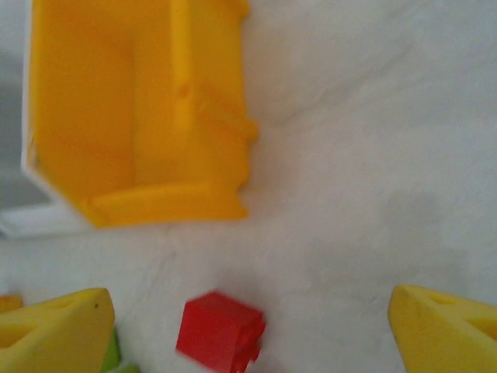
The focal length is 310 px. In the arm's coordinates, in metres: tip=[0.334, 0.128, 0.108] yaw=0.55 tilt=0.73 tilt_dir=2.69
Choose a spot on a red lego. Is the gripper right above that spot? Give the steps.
Red lego: pixel (220, 330)
Going straight down, the gripper lands at: (320, 267)
Offset right in the image ≈ -0.051 m
Offset up in the image ≈ -0.035 m
Image right, in the arm's axes = (cos(yaw), sin(yaw)) = (cos(0.55), sin(0.55)) = (0.853, 0.523)
Image up, in the arm's axes = (-sin(yaw), cos(yaw)) = (-0.523, 0.853)
Move = offset right × image right + offset up × image up = -0.051 × (0.853, 0.523) + (-0.035) × (-0.523, 0.853) = (-0.025, -0.057) m
New position = tip + move = (0.334, 0.128) + (-0.025, -0.057) = (0.309, 0.071) m
Distance to move = √((-0.025)² + (-0.057)²) = 0.062 m
Lined up (within 0.02 m)? 0.062 ≥ 0.02, so no
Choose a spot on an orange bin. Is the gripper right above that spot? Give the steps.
Orange bin: pixel (132, 109)
Going straight down, the gripper lands at: (320, 267)
Offset right in the image ≈ -0.145 m
Offset up in the image ≈ 0.121 m
Image right, in the arm's axes = (cos(yaw), sin(yaw)) = (cos(0.55), sin(0.55)) = (0.853, 0.523)
Image up, in the arm's axes = (-sin(yaw), cos(yaw)) = (-0.523, 0.853)
Move = offset right × image right + offset up × image up = -0.145 × (0.853, 0.523) + 0.121 × (-0.523, 0.853) = (-0.187, 0.027) m
New position = tip + move = (0.334, 0.128) + (-0.187, 0.027) = (0.147, 0.155) m
Distance to move = √((-0.187)² + 0.027²) = 0.189 m
Lined up (within 0.02 m)? 0.189 ≥ 0.02, so no
